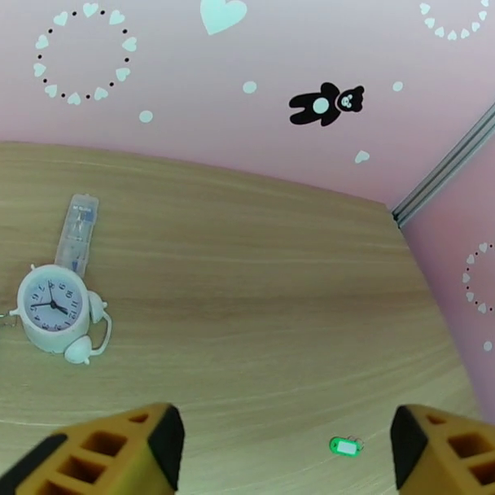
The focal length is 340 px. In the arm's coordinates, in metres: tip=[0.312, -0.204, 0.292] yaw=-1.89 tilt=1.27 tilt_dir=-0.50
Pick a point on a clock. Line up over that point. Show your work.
Clock: pixel (52, 306)
Going straight down, the gripper lands at: (151, 468)
Offset right in the image: about -0.141 m
Offset up in the image: about 0.130 m
Image right, in the arm's axes = (cos(yaw), sin(yaw)) = (cos(-1.89), sin(-1.89)) = (-0.314, -0.949)
Image up, in the arm's axes = (-sin(yaw), cos(yaw)) = (0.949, -0.314)
Move = offset right * image right + offset up * image up = -0.141 * (-0.314, -0.949) + 0.130 * (0.949, -0.314) = (0.168, 0.093) m
New position = tip + move = (0.312, -0.204) + (0.168, 0.093) = (0.480, -0.111) m
Distance to move = sqrt(0.168^2 + 0.093^2) = 0.192 m
Lined up to begin with (within 0.02 m)? 0.192 >= 0.02, so no
